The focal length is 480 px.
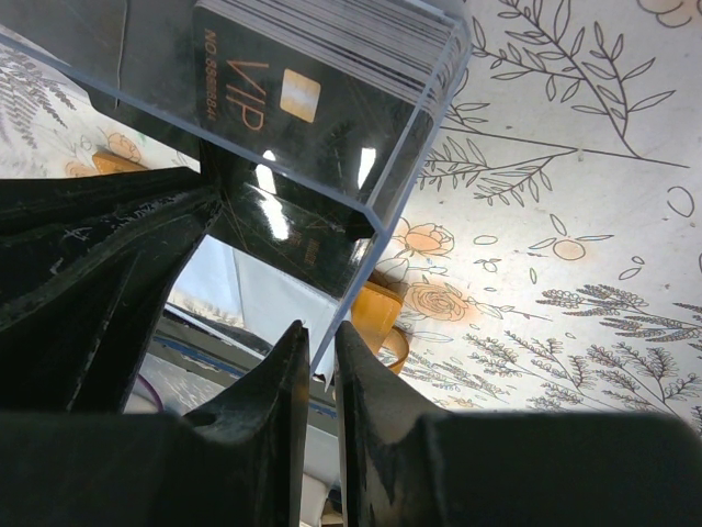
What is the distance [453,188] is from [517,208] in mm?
20

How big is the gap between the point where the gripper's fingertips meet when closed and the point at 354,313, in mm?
71

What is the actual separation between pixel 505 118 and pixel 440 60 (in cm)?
3.5

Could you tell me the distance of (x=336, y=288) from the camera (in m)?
0.158

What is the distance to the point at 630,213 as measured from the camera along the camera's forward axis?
0.132 metres

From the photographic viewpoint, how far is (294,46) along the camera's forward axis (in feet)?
0.304

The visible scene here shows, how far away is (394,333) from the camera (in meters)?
0.234

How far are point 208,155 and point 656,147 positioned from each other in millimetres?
113

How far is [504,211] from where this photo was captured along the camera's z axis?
150 millimetres

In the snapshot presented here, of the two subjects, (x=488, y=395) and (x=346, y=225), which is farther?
(x=488, y=395)

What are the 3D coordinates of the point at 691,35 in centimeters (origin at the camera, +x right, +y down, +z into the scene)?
(6.6, -4.4, 9.6)

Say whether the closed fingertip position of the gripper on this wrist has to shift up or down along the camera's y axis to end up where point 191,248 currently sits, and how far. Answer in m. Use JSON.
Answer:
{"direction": "up", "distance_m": 0.024}

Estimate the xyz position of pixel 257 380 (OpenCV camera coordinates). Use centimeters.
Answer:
(-1.9, 2.3, 9.4)

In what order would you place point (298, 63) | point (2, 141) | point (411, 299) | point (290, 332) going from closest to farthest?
point (298, 63)
point (290, 332)
point (411, 299)
point (2, 141)

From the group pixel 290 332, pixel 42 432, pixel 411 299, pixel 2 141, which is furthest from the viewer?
pixel 2 141

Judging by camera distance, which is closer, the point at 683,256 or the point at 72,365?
the point at 72,365

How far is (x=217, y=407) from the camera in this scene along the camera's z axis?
79 mm

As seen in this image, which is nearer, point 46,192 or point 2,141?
point 46,192

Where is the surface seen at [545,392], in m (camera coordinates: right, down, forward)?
(0.091, 0.061, 0.227)

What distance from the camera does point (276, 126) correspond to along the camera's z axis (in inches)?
4.15

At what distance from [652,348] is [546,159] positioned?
9.0cm

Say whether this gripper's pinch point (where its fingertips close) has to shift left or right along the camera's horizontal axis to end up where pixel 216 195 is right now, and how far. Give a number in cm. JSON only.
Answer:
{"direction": "left", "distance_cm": 3.0}

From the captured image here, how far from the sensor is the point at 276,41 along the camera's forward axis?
93mm

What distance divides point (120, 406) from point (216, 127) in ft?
0.256

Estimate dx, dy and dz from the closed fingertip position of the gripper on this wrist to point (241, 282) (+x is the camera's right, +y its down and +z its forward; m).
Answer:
(-0.048, -0.010, 0.095)

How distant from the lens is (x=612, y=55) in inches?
4.08

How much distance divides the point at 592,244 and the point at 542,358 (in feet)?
0.245
